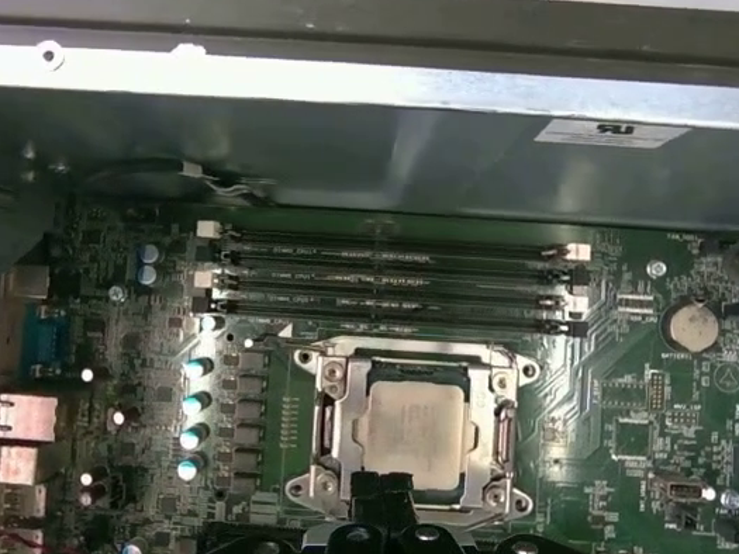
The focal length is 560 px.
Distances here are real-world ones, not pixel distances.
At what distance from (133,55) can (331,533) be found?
100mm

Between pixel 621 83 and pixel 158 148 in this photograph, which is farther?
pixel 158 148

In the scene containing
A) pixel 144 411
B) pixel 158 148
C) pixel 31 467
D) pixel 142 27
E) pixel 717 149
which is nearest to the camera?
pixel 142 27

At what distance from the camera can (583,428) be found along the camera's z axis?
237mm

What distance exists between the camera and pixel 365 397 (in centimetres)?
22.6

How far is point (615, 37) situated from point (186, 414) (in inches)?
7.83

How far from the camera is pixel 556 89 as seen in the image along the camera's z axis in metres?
0.09

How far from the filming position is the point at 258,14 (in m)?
0.09

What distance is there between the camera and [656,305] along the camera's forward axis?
0.789ft

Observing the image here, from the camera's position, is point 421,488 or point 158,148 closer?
point 158,148

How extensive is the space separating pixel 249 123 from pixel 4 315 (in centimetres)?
13.6

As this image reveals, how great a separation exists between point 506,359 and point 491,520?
0.217ft

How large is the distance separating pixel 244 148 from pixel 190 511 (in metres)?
0.15

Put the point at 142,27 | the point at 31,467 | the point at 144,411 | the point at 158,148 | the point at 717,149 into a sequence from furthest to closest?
the point at 144,411, the point at 31,467, the point at 158,148, the point at 717,149, the point at 142,27

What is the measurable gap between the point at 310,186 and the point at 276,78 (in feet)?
0.41

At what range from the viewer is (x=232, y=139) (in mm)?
163

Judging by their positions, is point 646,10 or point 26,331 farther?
point 26,331

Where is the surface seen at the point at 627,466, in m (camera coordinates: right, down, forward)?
(0.108, 0.079, 0.237)

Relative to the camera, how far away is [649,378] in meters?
0.24

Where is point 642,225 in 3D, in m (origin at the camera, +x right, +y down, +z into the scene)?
(0.113, -0.021, 0.236)

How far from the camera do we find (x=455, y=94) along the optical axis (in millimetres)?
90

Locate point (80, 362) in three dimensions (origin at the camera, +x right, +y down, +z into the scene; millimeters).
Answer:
(-122, 36, 230)

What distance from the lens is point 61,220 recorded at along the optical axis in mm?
231
